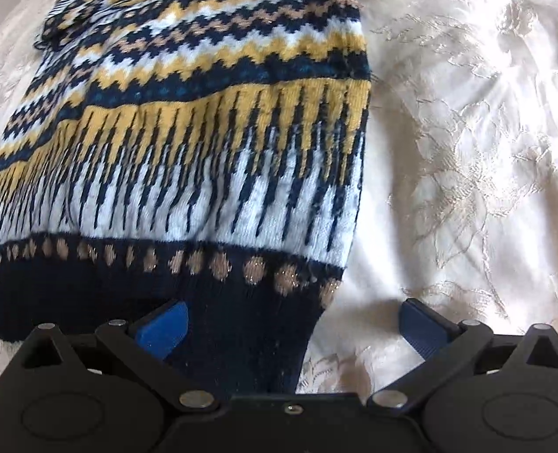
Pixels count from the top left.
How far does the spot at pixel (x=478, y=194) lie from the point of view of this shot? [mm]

roughly 118 mm

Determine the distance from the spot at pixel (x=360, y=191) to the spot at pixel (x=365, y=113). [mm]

roughly 37 mm

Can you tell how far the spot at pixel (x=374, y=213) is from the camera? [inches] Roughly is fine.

roughly 5 in

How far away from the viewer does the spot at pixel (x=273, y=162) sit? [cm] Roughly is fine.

roughly 15 cm

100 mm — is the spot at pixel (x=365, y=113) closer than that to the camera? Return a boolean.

false

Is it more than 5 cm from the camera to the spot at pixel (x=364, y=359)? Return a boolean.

true

